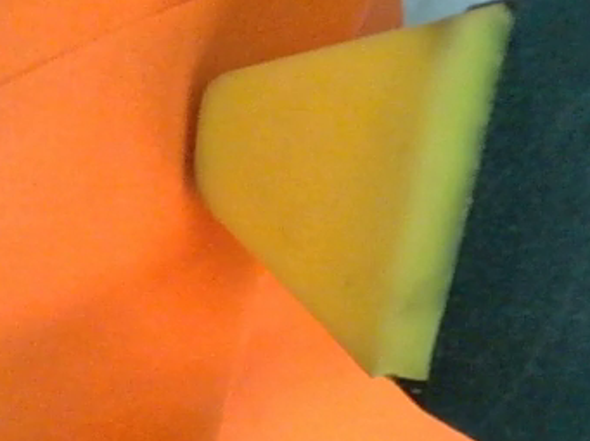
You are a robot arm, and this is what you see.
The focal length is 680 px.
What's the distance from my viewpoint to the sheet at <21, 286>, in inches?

3

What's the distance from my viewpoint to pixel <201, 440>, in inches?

4

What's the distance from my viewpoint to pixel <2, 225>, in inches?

3

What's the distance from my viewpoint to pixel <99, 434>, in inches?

3

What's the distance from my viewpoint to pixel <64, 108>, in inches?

3

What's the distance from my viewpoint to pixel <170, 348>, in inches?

4

